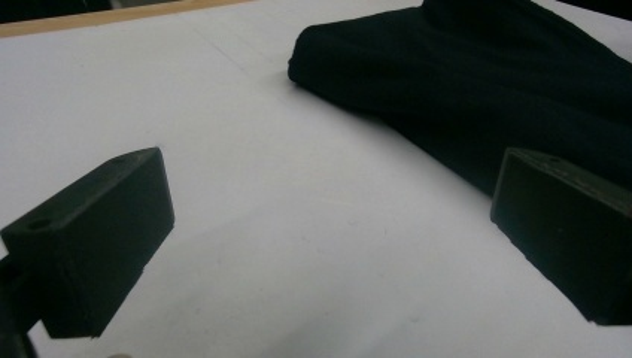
How far off is the spot at pixel (406, 126) from whoever took this picture?
(a) 46 centimeters
(b) 22 centimeters
Answer: (b) 22 centimeters
How far does the spot at pixel (397, 339) lie from the point of view of this shot?
(a) 12 centimeters
(b) 8 centimeters
Answer: (a) 12 centimeters
Guess how far the spot at pixel (142, 20) is from the lens.
(a) 64 centimeters
(b) 122 centimeters
(c) 33 centimeters
Answer: (c) 33 centimeters
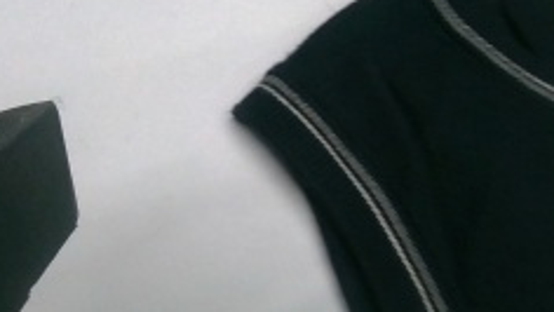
How far off is the spot at pixel (487, 62) from whoever took this picture?
(a) 23 centimeters
(b) 14 centimeters
Answer: (a) 23 centimeters
How far does the spot at pixel (529, 238) lie from the point of view of this shot?
(a) 18 centimeters
(b) 9 centimeters
Answer: (a) 18 centimeters
Guess how far the spot at pixel (515, 48) is from the lens.
(a) 24 centimeters
(b) 47 centimeters
(c) 89 centimeters
Answer: (a) 24 centimeters
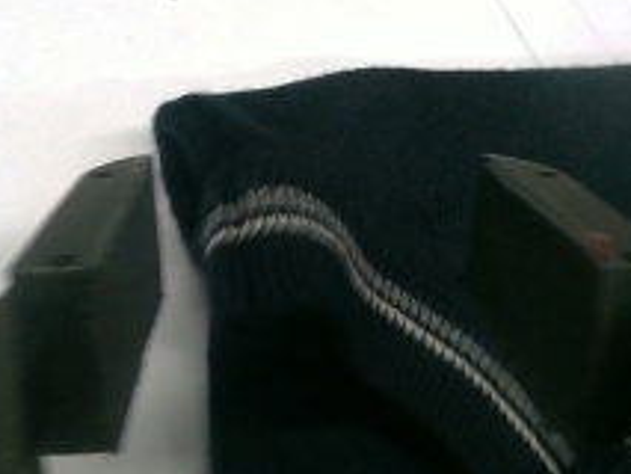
How far off is the spot at pixel (155, 439) from whoever took this picture?
(a) 11 centimeters
(b) 50 centimeters
(c) 24 centimeters
Answer: (a) 11 centimeters
How far does the spot at pixel (149, 442) lie from the point of view of this shot?
(a) 19 centimeters
(b) 11 centimeters
Answer: (b) 11 centimeters
Guess how far the spot at pixel (356, 37) is from the lens.
(a) 20 centimeters
(b) 13 centimeters
(c) 9 centimeters
Answer: (a) 20 centimeters
